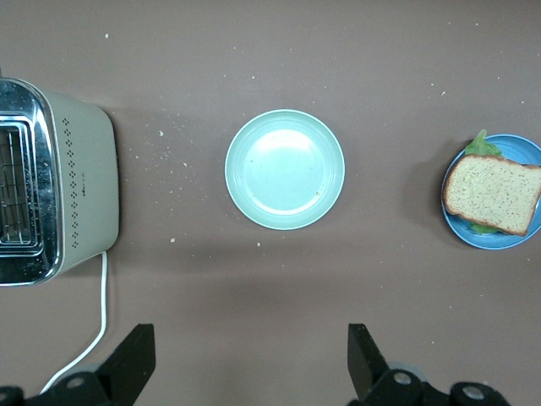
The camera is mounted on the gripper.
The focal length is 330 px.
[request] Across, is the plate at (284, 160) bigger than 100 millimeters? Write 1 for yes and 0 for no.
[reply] 1
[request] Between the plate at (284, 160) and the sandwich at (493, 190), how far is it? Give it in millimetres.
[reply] 334
